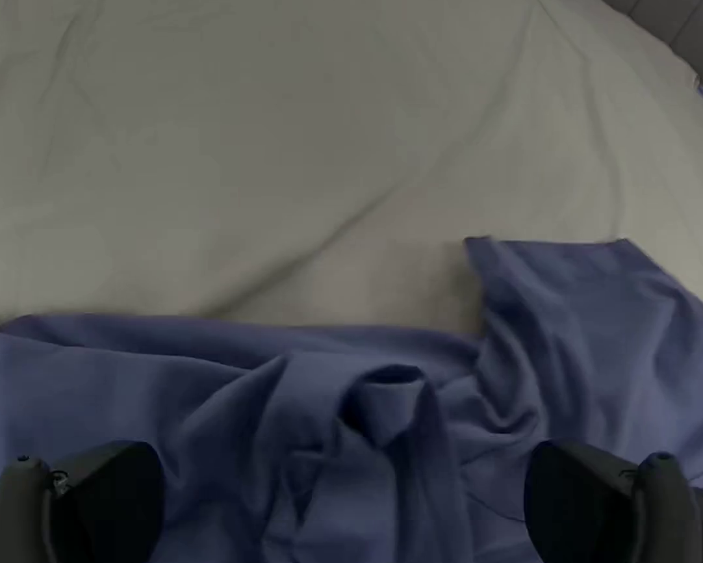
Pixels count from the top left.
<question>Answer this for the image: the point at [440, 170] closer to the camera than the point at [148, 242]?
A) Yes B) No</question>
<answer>B</answer>
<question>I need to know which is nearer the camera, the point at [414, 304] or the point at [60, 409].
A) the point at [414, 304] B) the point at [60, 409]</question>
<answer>B</answer>
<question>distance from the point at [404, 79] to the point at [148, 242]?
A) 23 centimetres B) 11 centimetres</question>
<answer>A</answer>
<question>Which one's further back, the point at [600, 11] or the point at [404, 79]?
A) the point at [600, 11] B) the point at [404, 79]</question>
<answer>A</answer>
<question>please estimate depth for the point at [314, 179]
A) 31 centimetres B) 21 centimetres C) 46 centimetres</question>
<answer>B</answer>
